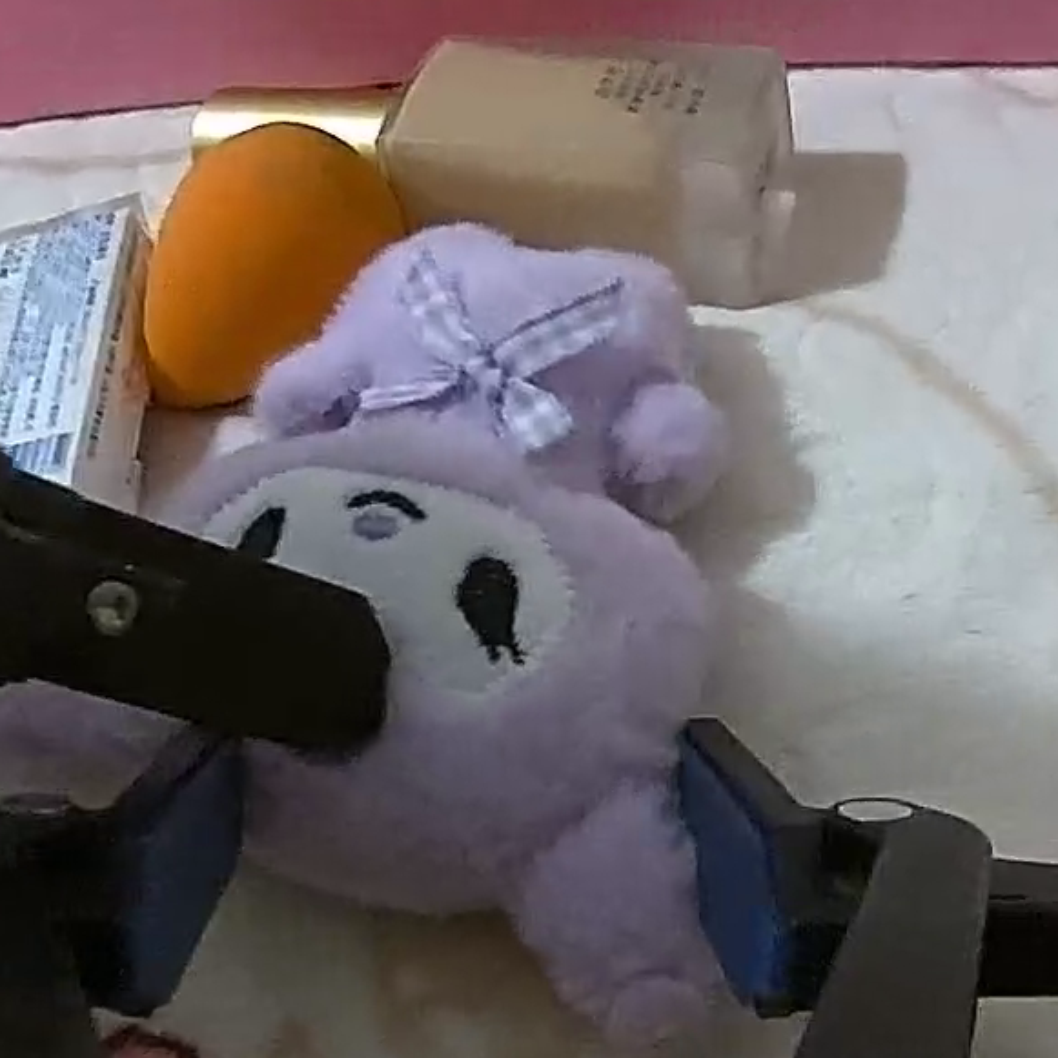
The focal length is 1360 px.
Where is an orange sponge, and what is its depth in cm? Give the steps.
Location: (277, 217)
Edges: (150, 366), (347, 144)
Size in pixels = sqrt((347 - 150)^2 + (366 - 144)^2) = 297 px
Real size: about 4.9 cm
Distance from the camera = focal length * real size / size in pixels = 1360 * 4.9 / 297 = 22.4 cm
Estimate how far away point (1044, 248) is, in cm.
20.4
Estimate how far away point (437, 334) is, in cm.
16.4
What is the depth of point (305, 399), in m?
0.170
